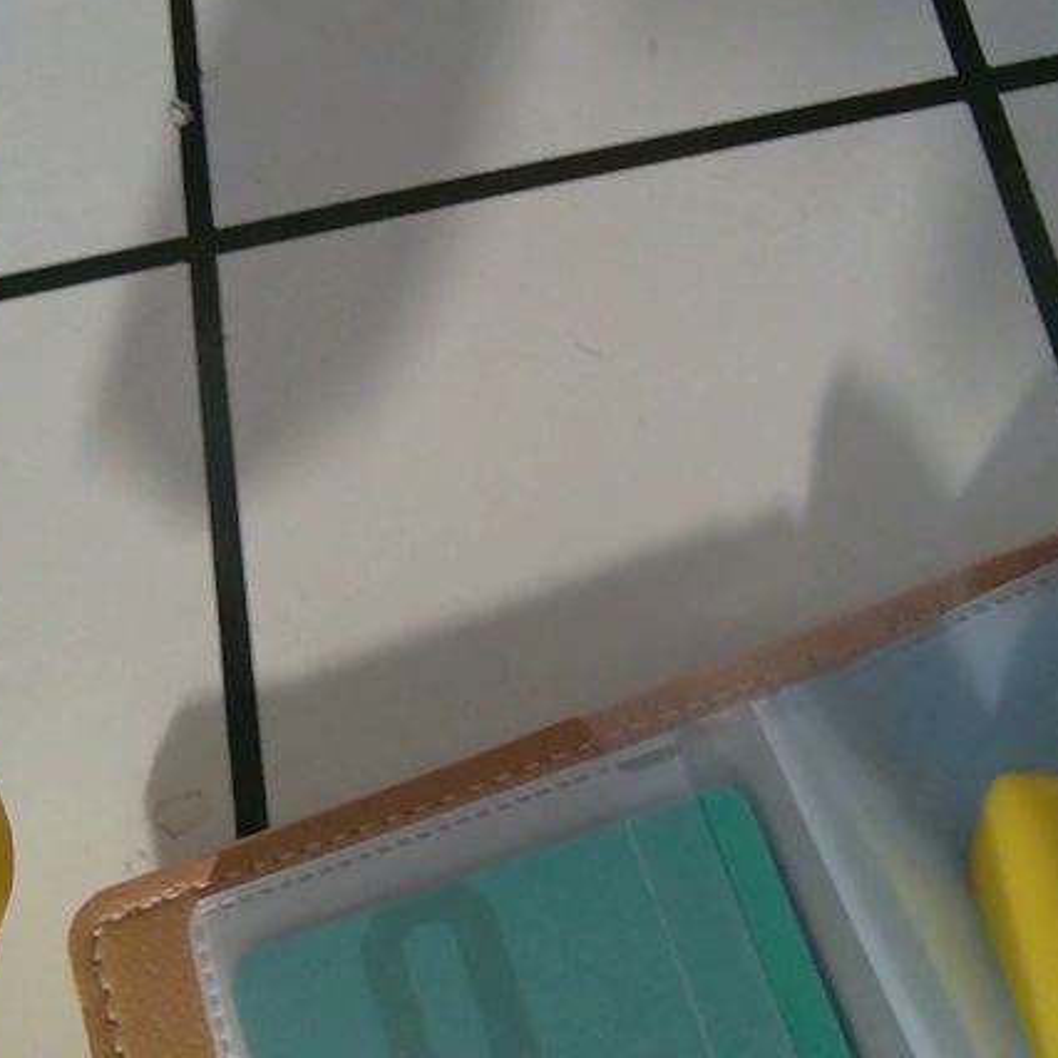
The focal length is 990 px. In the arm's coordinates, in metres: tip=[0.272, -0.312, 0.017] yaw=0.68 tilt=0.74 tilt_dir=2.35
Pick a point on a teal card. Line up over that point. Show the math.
Teal card: at (530, 969)
Where the gripper would land: (492, 822)
Gap right in the image ~ 0.004 m
Gap up in the image ~ -0.013 m
Image right, in the arm's axes = (cos(yaw), sin(yaw)) = (cos(0.68), sin(0.68)) = (0.778, 0.629)
Image up, in the arm's axes = (-sin(yaw), cos(yaw)) = (-0.629, 0.778)
Move = gap right * image right + gap up * image up = 0.004 * (0.778, 0.629) + (-0.013) * (-0.629, 0.778) = (0.011, -0.008) m
New position = tip + move = (0.272, -0.312) + (0.011, -0.008) = (0.283, -0.320) m
Length of the move = sqrt(0.011**2 + (-0.008)**2) = 0.014 m
Lined up before moving (within 0.02 m)? 0.014 < 0.02, so yes
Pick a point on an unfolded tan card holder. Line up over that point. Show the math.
Unfolded tan card holder: at (135, 947)
Where the gripper would land: (492, 822)
Gap right in the image ~ -0.038 m
Gap up in the image ~ -0.013 m
Image right, in the arm's axes = (cos(yaw), sin(yaw)) = (cos(0.68), sin(0.68)) = (0.778, 0.629)
Image up, in the arm's axes = (-sin(yaw), cos(yaw)) = (-0.629, 0.778)
Move = gap right * image right + gap up * image up = -0.038 * (0.778, 0.629) + (-0.013) * (-0.629, 0.778) = (-0.021, -0.034) m
New position = tip + move = (0.272, -0.312) + (-0.021, -0.034) = (0.251, -0.346) m
Length of the move = sqrt((-0.021)**2 + (-0.034)**2) = 0.040 m
Lined up before moving (within 0.02 m)? 0.040 >= 0.02, so no
